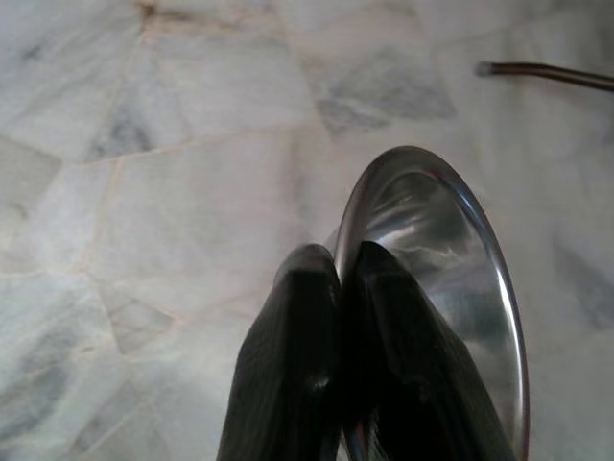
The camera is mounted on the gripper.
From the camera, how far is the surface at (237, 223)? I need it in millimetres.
The camera is 692 millimetres from the surface at (237, 223).

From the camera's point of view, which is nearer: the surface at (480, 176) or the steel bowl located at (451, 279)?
It's the steel bowl located at (451, 279).

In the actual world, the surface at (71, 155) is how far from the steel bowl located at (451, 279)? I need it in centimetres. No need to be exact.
Just about 72 centimetres.

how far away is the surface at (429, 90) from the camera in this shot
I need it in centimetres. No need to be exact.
That's 78 centimetres.

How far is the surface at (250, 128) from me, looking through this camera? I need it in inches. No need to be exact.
That's 29 inches.

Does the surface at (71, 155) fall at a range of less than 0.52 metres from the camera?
no

